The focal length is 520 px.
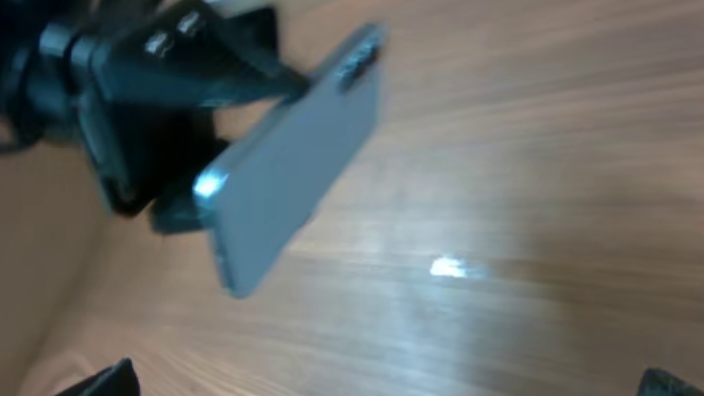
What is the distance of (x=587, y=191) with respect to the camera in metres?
0.337

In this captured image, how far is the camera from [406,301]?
0.400 meters

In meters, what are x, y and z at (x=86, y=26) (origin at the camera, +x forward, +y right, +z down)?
(0.209, -0.104, -0.067)

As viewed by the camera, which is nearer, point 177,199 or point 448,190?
point 177,199

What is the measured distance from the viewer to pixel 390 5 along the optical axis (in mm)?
613

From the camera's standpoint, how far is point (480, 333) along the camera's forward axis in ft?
1.127

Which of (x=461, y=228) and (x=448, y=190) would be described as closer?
(x=461, y=228)

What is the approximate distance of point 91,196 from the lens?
874 millimetres

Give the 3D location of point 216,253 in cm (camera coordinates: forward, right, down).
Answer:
(20.0, -5.1, 2.1)

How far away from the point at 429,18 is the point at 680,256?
1.200 ft

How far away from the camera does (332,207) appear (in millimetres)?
511

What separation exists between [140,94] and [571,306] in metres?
0.265

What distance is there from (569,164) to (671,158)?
0.066 m

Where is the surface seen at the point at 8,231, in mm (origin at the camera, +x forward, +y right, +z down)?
(797, -510, 50)

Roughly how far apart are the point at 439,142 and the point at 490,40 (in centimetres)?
10.9

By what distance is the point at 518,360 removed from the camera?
0.317 metres

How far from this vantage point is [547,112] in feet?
1.278

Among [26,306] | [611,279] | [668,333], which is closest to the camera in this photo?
[668,333]

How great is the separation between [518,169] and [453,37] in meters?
0.187

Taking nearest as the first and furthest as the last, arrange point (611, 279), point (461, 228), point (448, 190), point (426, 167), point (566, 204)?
point (611, 279) → point (566, 204) → point (461, 228) → point (448, 190) → point (426, 167)

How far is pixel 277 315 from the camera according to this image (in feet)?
1.621

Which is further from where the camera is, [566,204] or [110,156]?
[566,204]

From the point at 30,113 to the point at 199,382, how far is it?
0.362m
